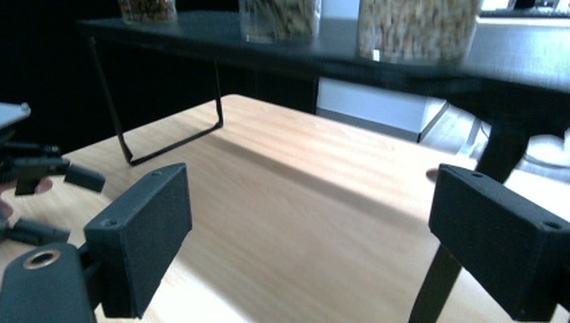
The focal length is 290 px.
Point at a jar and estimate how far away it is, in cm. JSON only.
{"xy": [414, 31], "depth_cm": 15.2}
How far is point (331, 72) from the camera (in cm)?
17.5
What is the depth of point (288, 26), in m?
0.212
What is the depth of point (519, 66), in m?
0.140
